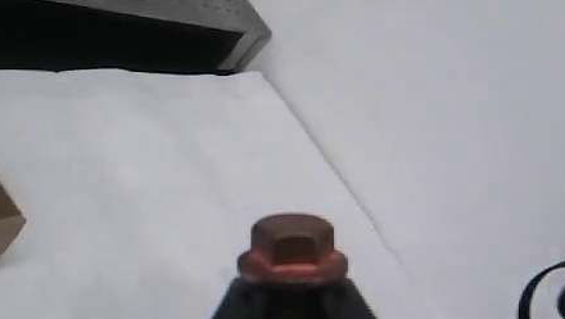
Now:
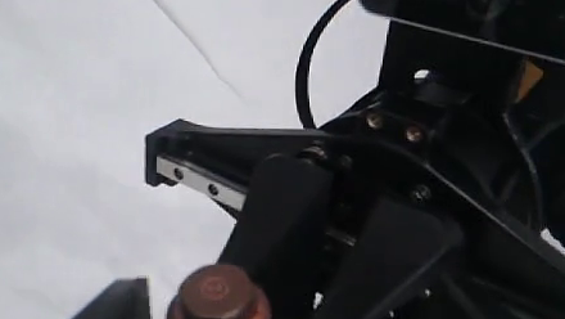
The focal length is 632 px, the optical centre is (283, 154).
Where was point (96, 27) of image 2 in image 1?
[280, 191]
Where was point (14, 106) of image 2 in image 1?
[203, 261]
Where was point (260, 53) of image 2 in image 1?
[430, 226]
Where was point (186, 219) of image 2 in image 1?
out of view
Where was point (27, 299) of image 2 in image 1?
out of view
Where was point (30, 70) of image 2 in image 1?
[220, 228]
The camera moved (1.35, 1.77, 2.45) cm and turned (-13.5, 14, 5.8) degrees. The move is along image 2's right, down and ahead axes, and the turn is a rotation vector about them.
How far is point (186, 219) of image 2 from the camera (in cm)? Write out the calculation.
In image 1: out of view, so can't triangulate
Estimated depth ~ 60.8 cm
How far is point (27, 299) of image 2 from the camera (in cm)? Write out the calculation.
In image 1: out of view, so can't triangulate
Estimated depth ~ 43.4 cm
